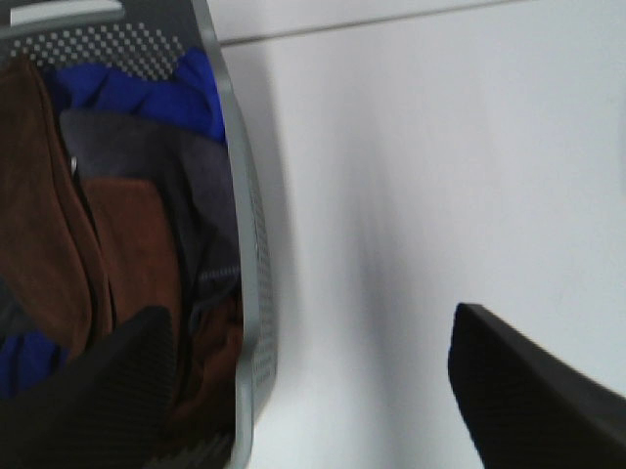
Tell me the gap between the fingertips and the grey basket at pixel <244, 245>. about 19.2 cm
